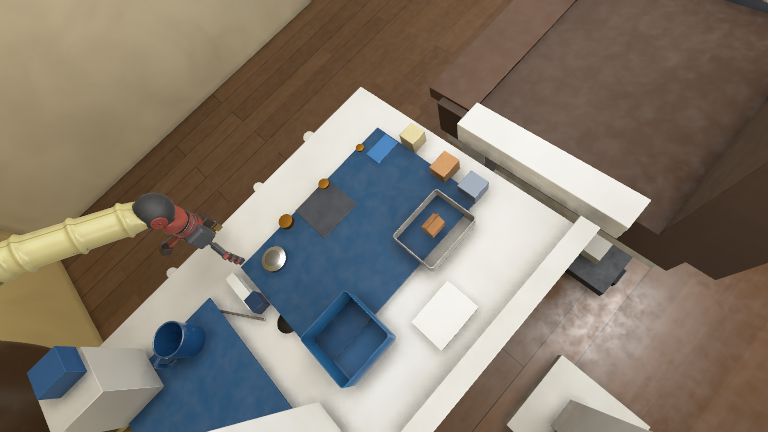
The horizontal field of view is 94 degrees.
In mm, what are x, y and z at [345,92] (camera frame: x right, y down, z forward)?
(-253, -812, 2349)

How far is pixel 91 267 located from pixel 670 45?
3.111 metres

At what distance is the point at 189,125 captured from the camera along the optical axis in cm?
256.6

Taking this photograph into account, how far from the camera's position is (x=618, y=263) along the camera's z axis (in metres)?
1.558

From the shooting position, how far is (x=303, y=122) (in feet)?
7.663

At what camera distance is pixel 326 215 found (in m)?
1.056

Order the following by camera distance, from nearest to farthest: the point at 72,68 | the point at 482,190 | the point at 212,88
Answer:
the point at 482,190 → the point at 72,68 → the point at 212,88

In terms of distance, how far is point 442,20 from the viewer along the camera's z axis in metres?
2.390

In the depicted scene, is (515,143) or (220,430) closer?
(220,430)

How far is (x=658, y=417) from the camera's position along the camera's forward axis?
4.538 ft

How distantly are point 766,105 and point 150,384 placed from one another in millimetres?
1724

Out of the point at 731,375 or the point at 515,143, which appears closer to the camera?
the point at 515,143

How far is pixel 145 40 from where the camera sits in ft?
7.032

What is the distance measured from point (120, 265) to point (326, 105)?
164.7 cm

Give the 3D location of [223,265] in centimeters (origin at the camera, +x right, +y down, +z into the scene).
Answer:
(-49.0, 15.1, 109.0)

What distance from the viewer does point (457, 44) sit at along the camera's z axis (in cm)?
228.6

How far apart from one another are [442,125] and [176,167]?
199.4 centimetres

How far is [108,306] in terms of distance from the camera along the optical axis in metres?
2.148

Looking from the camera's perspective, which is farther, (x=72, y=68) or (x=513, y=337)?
(x=72, y=68)

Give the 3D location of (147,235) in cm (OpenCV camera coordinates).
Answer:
(-151.0, 12.5, 228.2)

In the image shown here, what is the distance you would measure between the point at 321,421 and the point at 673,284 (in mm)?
1577

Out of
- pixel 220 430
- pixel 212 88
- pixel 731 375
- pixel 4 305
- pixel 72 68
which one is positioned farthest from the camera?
pixel 212 88

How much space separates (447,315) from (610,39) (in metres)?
1.015
